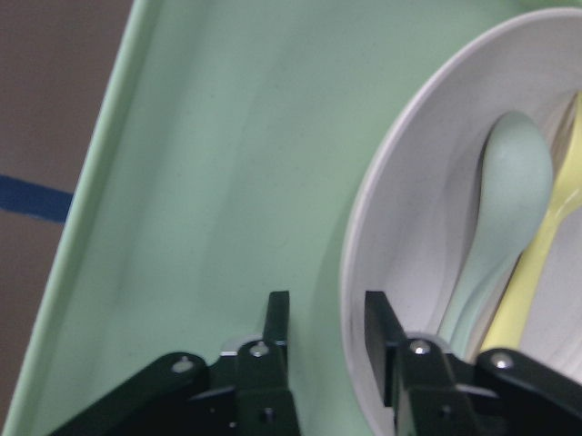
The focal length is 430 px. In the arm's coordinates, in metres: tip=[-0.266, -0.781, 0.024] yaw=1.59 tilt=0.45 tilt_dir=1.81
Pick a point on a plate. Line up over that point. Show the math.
Plate: at (411, 227)
Spot straight below the gripper: (329, 319)
Error right in the image ≈ 0.035 m
Error up in the image ≈ 0.032 m
Image right, in the arm's axes = (cos(yaw), sin(yaw)) = (cos(1.59), sin(1.59)) = (-0.019, 1.000)
Image up, in the arm's axes = (-sin(yaw), cos(yaw)) = (-1.000, -0.019)
Move = error right × image right + error up × image up = 0.035 × (-0.019, 1.000) + 0.032 × (-1.000, -0.019) = (-0.033, 0.034) m
Target = tip + move = (-0.266, -0.781) + (-0.033, 0.034) = (-0.299, -0.747) m
Length of the move = √((-0.033)² + 0.034²) = 0.047 m
Lined up before the move (within 0.02 m)? 0.047 ≥ 0.02, so no
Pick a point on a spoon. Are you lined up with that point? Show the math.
Spoon: at (516, 179)
Spot straight below the gripper: (329, 319)
Error right in the image ≈ 0.074 m
Error up in the image ≈ 0.051 m
Image right, in the arm's axes = (cos(yaw), sin(yaw)) = (cos(1.59), sin(1.59)) = (-0.019, 1.000)
Image up, in the arm's axes = (-sin(yaw), cos(yaw)) = (-1.000, -0.019)
Move = error right × image right + error up × image up = 0.074 × (-0.019, 1.000) + 0.051 × (-1.000, -0.019) = (-0.052, 0.073) m
Target = tip + move = (-0.266, -0.781) + (-0.052, 0.073) = (-0.318, -0.708) m
Length of the move = √((-0.052)² + 0.073²) = 0.090 m
Lined up (within 0.02 m)? 0.090 ≥ 0.02, so no
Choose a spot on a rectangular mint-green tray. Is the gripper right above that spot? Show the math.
Rectangular mint-green tray: at (249, 111)
Spot straight below the gripper: (329, 319)
Error right in the image ≈ -0.029 m
Error up in the image ≈ 0.075 m
Image right, in the arm's axes = (cos(yaw), sin(yaw)) = (cos(1.59), sin(1.59)) = (-0.019, 1.000)
Image up, in the arm's axes = (-sin(yaw), cos(yaw)) = (-1.000, -0.019)
Move = error right × image right + error up × image up = -0.029 × (-0.019, 1.000) + 0.075 × (-1.000, -0.019) = (-0.074, -0.030) m
Target = tip + move = (-0.266, -0.781) + (-0.074, -0.030) = (-0.340, -0.811) m
Length of the move = √((-0.074)² + (-0.030)²) = 0.080 m
Lined up (within 0.02 m)? 0.080 ≥ 0.02, so no
